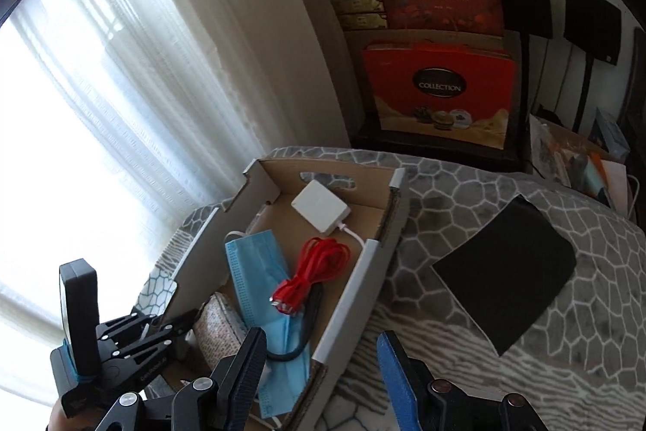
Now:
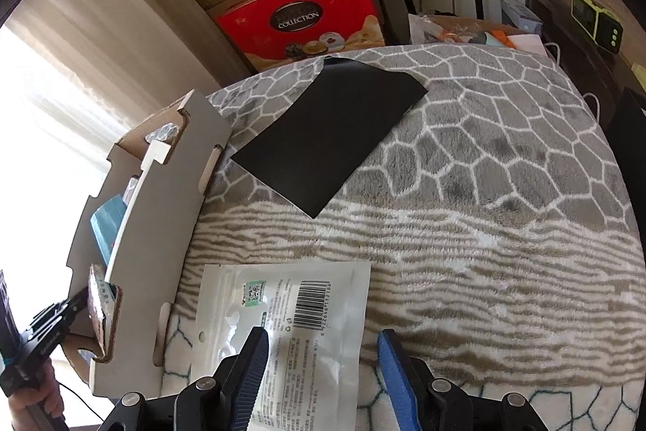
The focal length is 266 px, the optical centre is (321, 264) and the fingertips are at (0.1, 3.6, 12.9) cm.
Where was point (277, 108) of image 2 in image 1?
[468, 224]
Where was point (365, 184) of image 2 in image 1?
[534, 339]
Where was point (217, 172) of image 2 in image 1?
[398, 262]
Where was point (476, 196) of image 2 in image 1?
[585, 364]
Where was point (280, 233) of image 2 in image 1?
[474, 361]
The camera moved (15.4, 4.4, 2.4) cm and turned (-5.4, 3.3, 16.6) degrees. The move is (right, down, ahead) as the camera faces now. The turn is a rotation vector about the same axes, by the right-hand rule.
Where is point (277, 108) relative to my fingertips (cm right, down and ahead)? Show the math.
Same point in image 1: (468, 224)
Lens distortion: too large to triangulate
Depth ~ 21.4 cm
Right of the camera ~ -4.1 cm
Down from the camera ~ -14.6 cm
Offset = (right, down, depth) - fingertips = (-4.1, -14.6, 21.4) - (0.1, 3.6, 12.9) = (-4.2, -18.2, 8.5) cm
If I closed now, would that point be between the fingertips? no
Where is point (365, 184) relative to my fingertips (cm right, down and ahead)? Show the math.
Same point in image 1: (534, 339)
Lens distortion: too large to triangulate
Depth ~ 15.6 cm
Right of the camera ~ 2.6 cm
Down from the camera ~ -4.9 cm
Offset = (right, down, depth) - fingertips = (2.6, -4.9, 15.6) - (0.1, 3.6, 12.9) = (2.5, -8.5, 2.7) cm
If I closed now, would that point be between the fingertips? no
